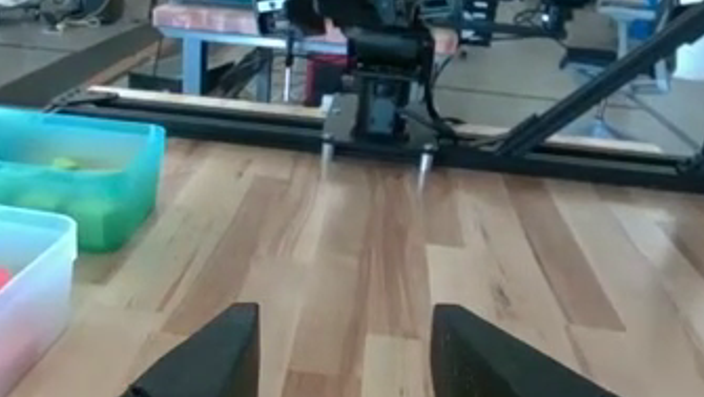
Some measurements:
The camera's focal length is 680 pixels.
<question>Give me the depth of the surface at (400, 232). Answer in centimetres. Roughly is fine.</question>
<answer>58 centimetres</answer>
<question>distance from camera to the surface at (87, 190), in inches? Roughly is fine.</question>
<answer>18 inches</answer>
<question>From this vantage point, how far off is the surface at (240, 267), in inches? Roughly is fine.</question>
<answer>19 inches</answer>
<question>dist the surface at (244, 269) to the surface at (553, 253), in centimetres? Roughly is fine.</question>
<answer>26 centimetres</answer>
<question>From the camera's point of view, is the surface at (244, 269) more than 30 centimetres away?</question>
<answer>yes</answer>
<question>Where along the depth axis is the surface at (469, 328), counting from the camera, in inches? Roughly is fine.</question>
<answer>4 inches</answer>
